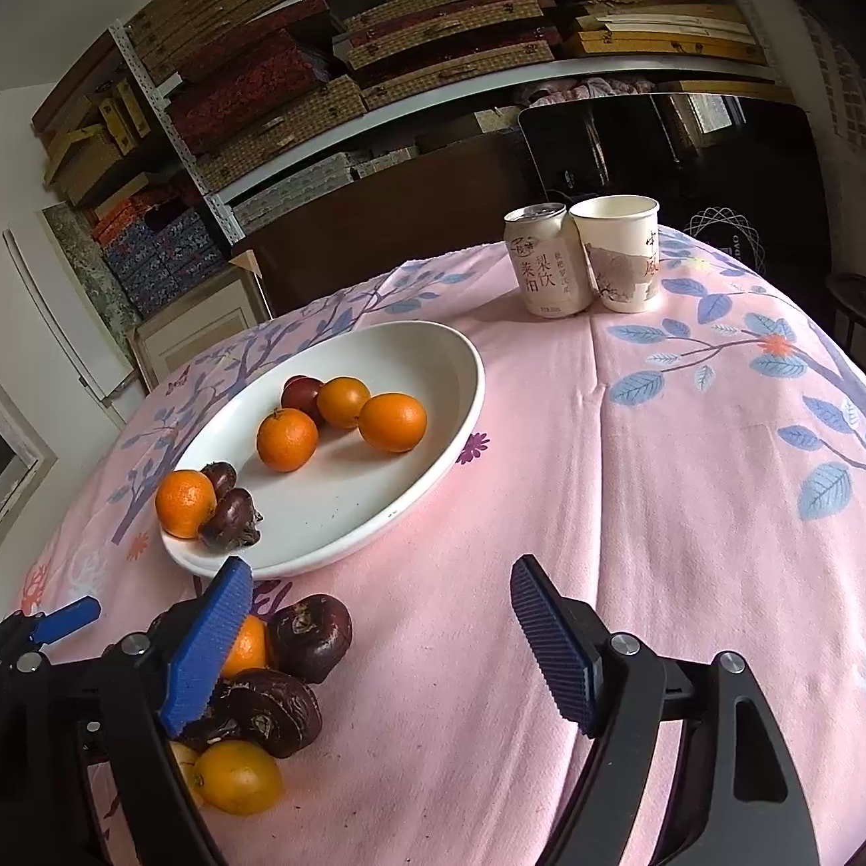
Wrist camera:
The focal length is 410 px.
- If a crop box centered on the paper cup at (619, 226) were slid until it was centered on the dark fruit at (312, 629), would it slide left or right? Format: JSON
- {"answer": "left"}
- In pixel coordinates, is x of the paper cup minus x of the dark fruit at (312, 629) negative or positive? Format: JSON
- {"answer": "positive"}
- Suppose the small orange at (286, 440) gets flicked horizontally so it crosses the whole picture before leaving. Does it go left or right? Format: JSON
- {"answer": "right"}
- In a left-to-right scan of the image, is the small orange at (286, 440) met before or after the midpoint? Format: JSON
- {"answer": "before"}
- In a re-render with exponential distance fog, which would show stronger contrast, the small orange at (286, 440) or the dark fruit at (312, 629)? Format: JSON
- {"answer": "the dark fruit"}
